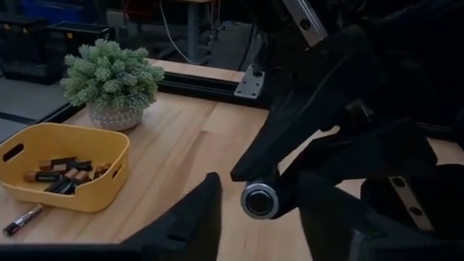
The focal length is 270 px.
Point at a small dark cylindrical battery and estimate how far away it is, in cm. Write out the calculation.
Position in the image: (44, 177)
Endpoints: (23, 176), (61, 176)
Size in pixels = 61 - 23 = 38 px
Real size ≈ 5.0 cm
Distance from the camera = focal length · real size / size in pixels = 270 · 5.0 / 38 = 35.5 cm
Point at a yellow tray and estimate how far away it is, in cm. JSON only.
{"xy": [47, 141], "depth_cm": 39.4}
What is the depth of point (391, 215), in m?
0.17
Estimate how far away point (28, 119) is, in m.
1.96
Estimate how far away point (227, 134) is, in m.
0.49
